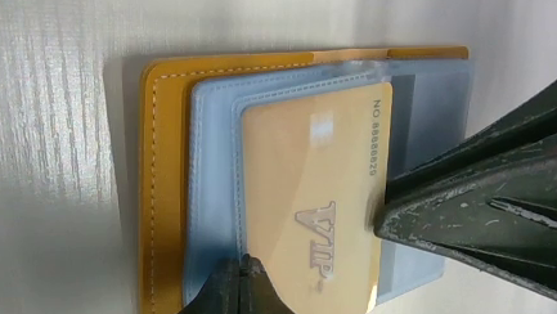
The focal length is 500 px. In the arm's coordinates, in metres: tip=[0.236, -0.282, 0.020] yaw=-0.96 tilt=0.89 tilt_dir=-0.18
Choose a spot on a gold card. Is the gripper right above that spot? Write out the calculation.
Gold card: pixel (314, 149)
Where the gripper would land: (226, 263)
Error right in the picture: about 0.024 m
Error up in the picture: about 0.034 m
Picture right, in the arm's axes = (cos(yaw), sin(yaw)) = (cos(-0.96), sin(-0.96)) = (0.574, -0.819)
Picture up, in the arm's axes = (-sin(yaw), cos(yaw)) = (0.819, 0.574)
Move = error right * picture right + error up * picture up = 0.024 * (0.574, -0.819) + 0.034 * (0.819, 0.574) = (0.042, 0.000) m
Target = tip + move = (0.236, -0.282) + (0.042, 0.000) = (0.278, -0.282) m
Distance to move = sqrt(0.042^2 + 0.000^2) = 0.042 m
Lined up (within 0.02 m)? 0.042 >= 0.02, so no
